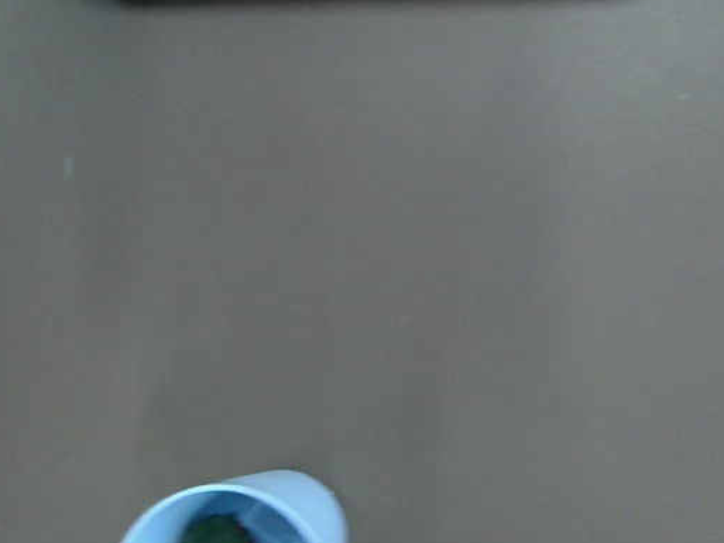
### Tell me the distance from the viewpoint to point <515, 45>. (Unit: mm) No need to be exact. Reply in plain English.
Point <515, 45> has a depth from the camera of 298 millimeters.

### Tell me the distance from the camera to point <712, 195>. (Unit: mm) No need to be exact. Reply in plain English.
From where the picture was taken, point <712, 195> is about 281 millimeters away.

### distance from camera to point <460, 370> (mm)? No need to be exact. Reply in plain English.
The z-distance from the camera to point <460, 370> is 287 millimeters.

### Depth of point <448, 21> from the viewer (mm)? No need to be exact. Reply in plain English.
Point <448, 21> sits 304 millimeters from the camera.

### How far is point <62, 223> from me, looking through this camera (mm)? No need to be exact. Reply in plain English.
The distance from the camera to point <62, 223> is 319 millimeters.

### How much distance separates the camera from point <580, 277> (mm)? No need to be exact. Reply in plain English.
The distance between the lens and point <580, 277> is 285 millimeters.

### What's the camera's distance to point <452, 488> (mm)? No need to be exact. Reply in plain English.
Measured from the camera, point <452, 488> is 282 millimeters away.

